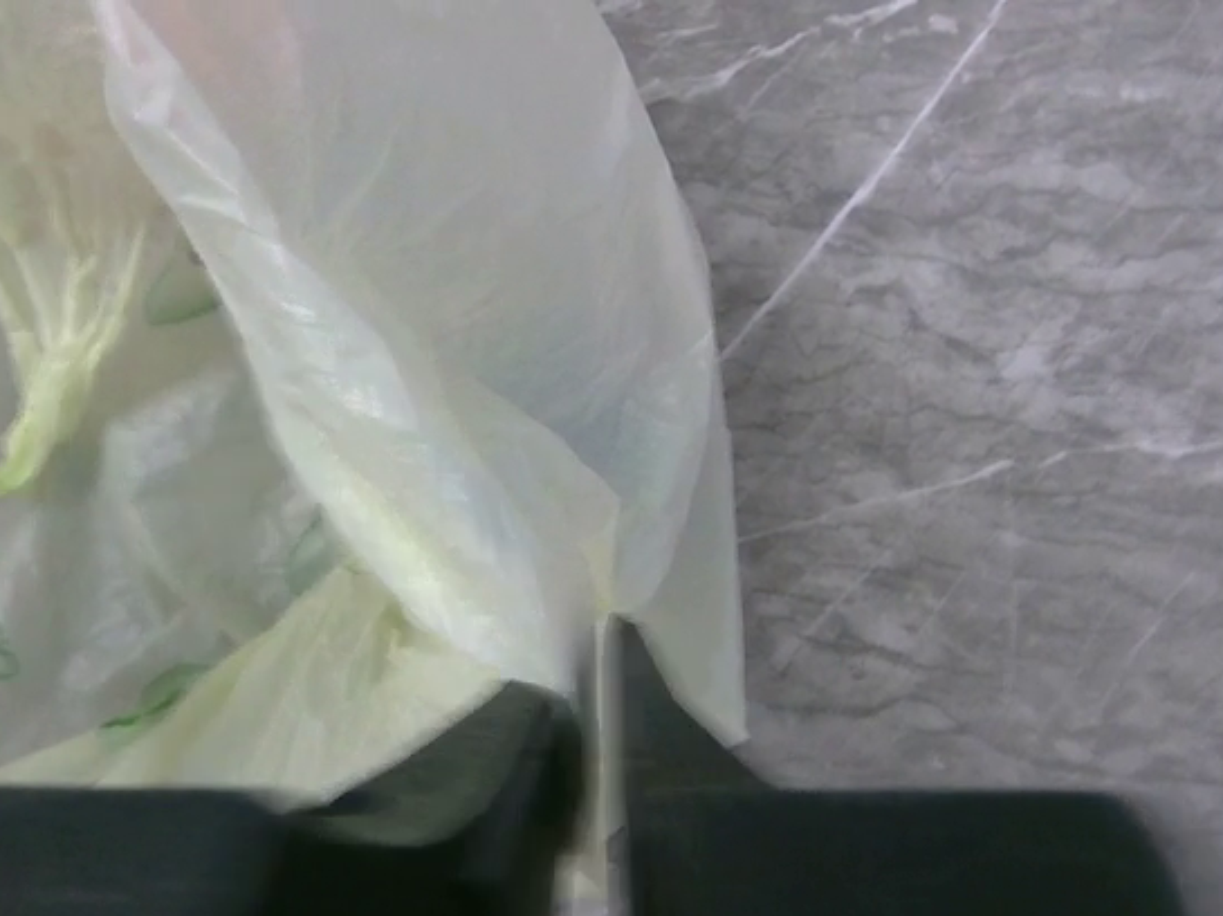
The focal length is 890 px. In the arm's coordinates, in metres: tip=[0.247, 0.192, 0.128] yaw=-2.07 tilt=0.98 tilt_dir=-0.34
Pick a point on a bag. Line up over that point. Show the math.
Bag: at (221, 562)
Spot straight below the gripper: (708, 630)
Offset right in the picture ≈ -0.134 m
Offset up in the picture ≈ 0.019 m
Picture right, in the arm's axes = (cos(yaw), sin(yaw)) = (cos(-2.07), sin(-2.07)) = (-0.479, -0.878)
Picture up, in the arm's axes = (-sin(yaw), cos(yaw)) = (0.878, -0.479)
Move = offset right × picture right + offset up × picture up = -0.134 × (-0.479, -0.878) + 0.019 × (0.878, -0.479) = (0.081, 0.109) m
Goal = tip + move = (0.247, 0.192) + (0.081, 0.109) = (0.328, 0.301) m
Length of the move = √(0.081² + 0.109²) = 0.136 m
Lined up before moving (within 0.02 m)? 0.136 ≥ 0.02, so no
